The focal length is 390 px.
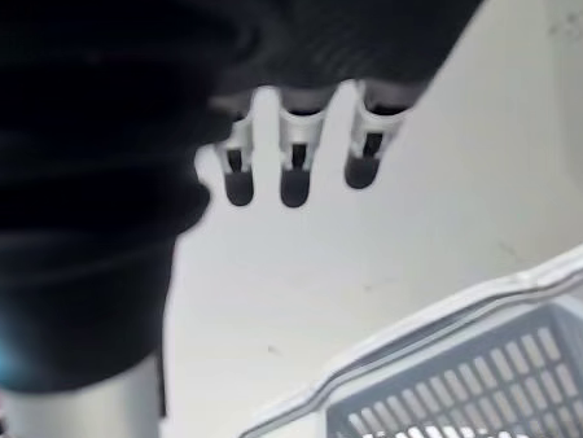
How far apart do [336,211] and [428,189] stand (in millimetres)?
134

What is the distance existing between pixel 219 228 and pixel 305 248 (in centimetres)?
13.8

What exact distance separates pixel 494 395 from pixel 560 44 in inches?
18.74

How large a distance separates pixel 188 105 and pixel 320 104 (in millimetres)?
115

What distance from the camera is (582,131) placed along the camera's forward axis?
60.5 cm

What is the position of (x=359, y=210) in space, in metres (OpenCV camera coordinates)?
(0.101, -0.012, 0.614)

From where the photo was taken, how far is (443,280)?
62.2cm

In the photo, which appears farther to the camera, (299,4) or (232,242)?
(232,242)

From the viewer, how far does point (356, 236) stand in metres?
0.62

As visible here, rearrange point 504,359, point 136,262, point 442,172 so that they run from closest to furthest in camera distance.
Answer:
point 136,262
point 504,359
point 442,172

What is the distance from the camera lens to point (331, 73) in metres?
0.08

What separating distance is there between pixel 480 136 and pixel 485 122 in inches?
0.79

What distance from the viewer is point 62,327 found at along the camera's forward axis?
0.06 m

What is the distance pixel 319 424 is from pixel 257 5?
407 mm

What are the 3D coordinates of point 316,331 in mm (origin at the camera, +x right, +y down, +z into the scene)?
(40, 180, 627)

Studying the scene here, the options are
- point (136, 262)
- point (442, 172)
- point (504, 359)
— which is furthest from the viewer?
point (442, 172)

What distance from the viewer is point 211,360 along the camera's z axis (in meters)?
0.63

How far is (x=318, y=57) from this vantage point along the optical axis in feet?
0.26

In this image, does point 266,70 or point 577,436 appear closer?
point 266,70

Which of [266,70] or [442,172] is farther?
[442,172]

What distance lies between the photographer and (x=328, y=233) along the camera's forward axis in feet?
2.02

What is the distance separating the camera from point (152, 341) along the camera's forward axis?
0.07m

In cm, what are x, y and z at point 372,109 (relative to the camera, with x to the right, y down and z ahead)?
(3.1, -4.3, 16.5)
